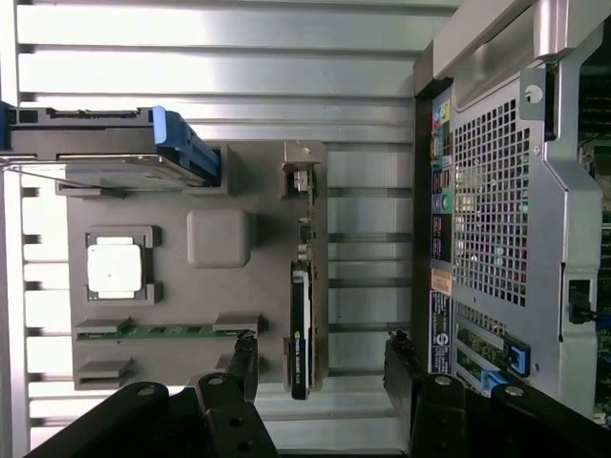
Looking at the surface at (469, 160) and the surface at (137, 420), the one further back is the surface at (469, 160).
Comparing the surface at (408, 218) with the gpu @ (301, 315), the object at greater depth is the surface at (408, 218).
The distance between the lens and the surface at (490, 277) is 22.5 cm.
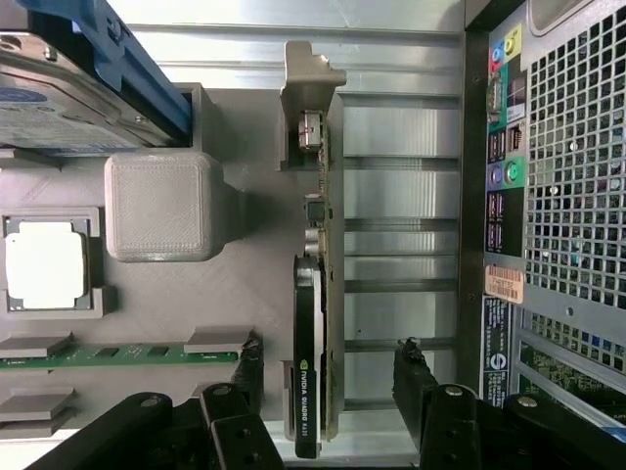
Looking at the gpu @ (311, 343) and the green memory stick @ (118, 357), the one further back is the green memory stick.
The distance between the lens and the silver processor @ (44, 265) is 21.7 cm.
